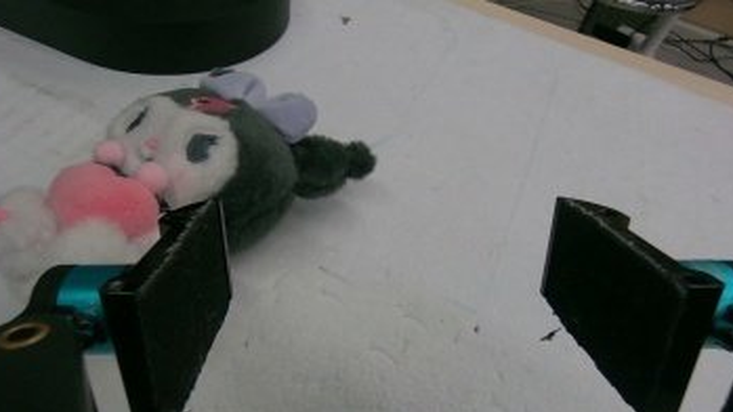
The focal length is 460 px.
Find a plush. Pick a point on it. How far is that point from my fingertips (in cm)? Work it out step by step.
Where the fingertips would meet: at (386, 278), depth ≈ 11.2 cm
Plush: at (204, 141), depth ≈ 14.7 cm
Ahead = object depth - fingertip depth = 14.7 - 11.2 = 3.5 cm
Right of the fingertips ≈ -5.6 cm
Down from the fingertips ≈ -4.2 cm
Distance = √(ahead² + right² + down²) = √(3.5² + (-5.6)² + (-4.2)²) = 7.8 cm
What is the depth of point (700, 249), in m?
0.220
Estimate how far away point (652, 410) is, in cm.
7.7
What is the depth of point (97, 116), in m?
0.221
